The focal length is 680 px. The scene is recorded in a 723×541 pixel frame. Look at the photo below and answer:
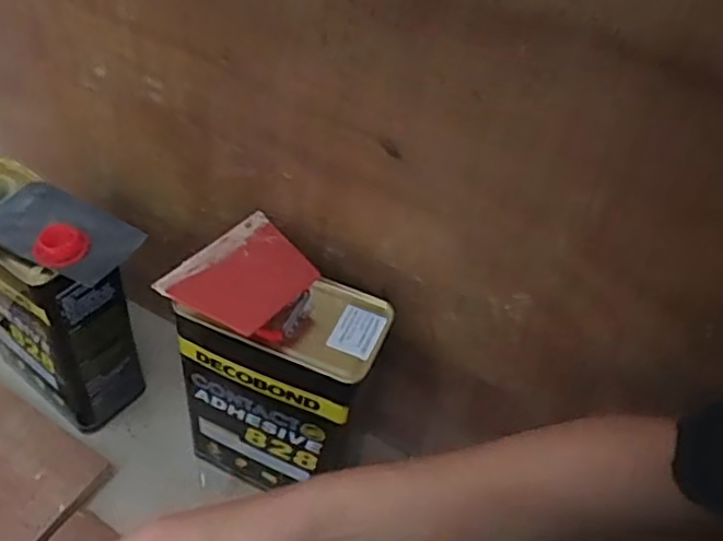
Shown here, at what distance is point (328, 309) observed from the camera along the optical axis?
1.869 ft

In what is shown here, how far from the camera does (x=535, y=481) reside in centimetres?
38.7

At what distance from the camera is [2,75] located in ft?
2.23

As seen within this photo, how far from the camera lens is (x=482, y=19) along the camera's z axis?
39.4cm

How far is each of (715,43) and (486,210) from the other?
0.18 meters

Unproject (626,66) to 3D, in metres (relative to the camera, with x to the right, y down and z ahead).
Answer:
(0.136, -0.106, 0.365)

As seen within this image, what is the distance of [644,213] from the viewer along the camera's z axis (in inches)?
16.05

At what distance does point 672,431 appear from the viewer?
39.2 centimetres

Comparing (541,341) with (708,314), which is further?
(541,341)

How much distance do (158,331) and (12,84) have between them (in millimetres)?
303

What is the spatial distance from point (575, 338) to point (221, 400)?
0.985ft

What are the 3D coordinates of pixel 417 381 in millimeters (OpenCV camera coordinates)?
(51, 104, 637)

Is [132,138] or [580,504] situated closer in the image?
[580,504]

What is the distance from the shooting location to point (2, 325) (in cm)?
68.0

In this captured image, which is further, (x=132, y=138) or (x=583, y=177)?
(x=132, y=138)

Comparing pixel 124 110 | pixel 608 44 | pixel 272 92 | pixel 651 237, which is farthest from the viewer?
pixel 124 110

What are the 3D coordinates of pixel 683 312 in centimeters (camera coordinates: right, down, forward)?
(19.9, 2.6, 43.9)

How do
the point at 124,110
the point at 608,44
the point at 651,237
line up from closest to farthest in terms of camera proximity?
the point at 608,44 → the point at 651,237 → the point at 124,110

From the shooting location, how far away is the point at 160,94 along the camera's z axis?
0.57 meters

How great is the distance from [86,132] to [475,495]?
1.635 ft

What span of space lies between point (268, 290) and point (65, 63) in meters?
0.30

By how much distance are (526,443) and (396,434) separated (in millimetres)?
335

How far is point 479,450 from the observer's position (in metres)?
0.39
